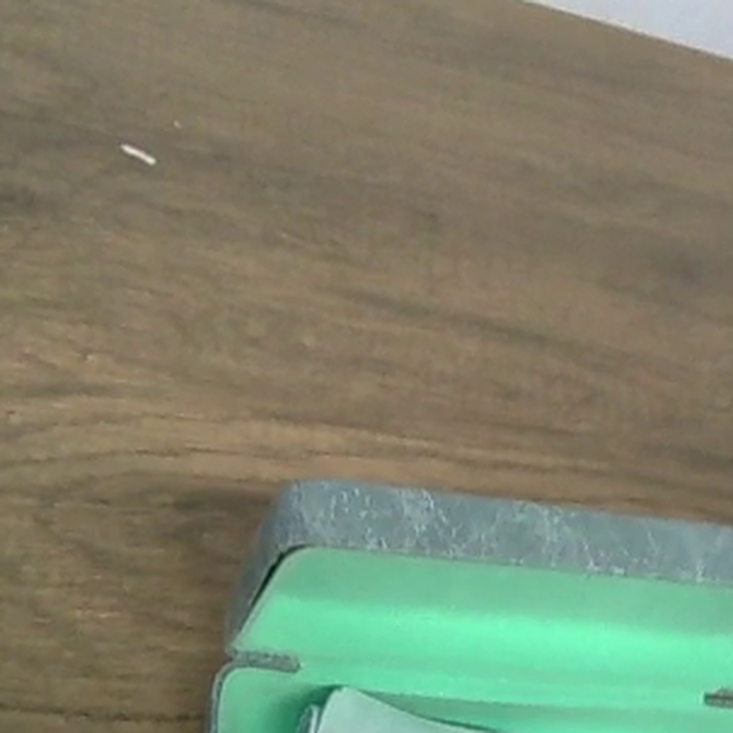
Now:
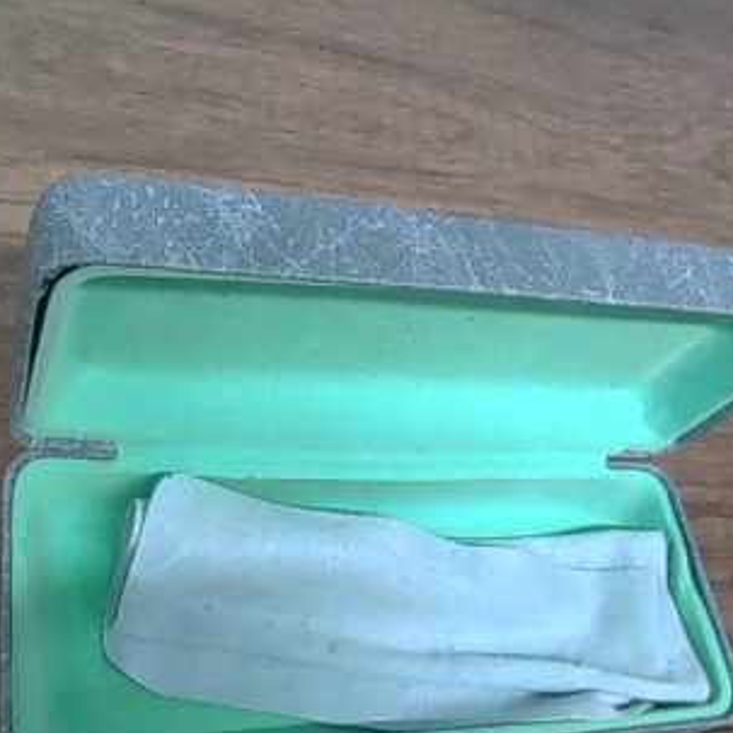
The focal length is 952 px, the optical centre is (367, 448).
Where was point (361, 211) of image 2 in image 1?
[506, 507]
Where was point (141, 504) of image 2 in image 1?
[316, 710]
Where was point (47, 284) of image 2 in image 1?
[280, 556]
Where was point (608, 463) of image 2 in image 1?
[706, 700]
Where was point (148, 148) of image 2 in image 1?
[330, 409]
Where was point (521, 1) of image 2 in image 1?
[642, 280]
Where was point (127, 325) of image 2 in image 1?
[322, 575]
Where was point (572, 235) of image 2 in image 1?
[669, 526]
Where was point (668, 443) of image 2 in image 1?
out of view
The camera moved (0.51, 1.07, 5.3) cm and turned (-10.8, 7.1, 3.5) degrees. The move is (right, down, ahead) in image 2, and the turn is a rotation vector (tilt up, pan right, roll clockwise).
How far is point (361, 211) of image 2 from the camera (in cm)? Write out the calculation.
Same point in image 1: (506, 507)
Lens distortion: small
Corrected for the turn = (506, 507) rotated by (10.8, -7.1, -3.5) degrees = (385, 322)
Shift in y = 322 - 211 = 111 px
Pixels from centre = 322 - 448 = -126 px
Depth = (focal length * move down - pixels from centre * move ahead) / shift = (952 * 1.07 - (-126) * 5.3) / 111 = (1018.64 - (-667.8)) / 111 = 1686.44 / 111 = 15.2 cm
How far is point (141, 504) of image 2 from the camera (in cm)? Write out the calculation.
Same point in image 1: (316, 710)
Lens distortion: small
Corrected for the turn = (316, 710) rotated by (10.8, -7.1, -3.5) degrees = (210, 533)
Shift in x = 210 - 141 = 69 px
Pixels from centre = 210 - 367 = -157 px
Depth = (focal length * move right - pixels from centre * move ahead) / shift = (952 * 0.51 - (-157) * 5.3) / 69 = (485.52 - (-832.1)) / 69 = 1317.62 / 69 = 19.1 cm
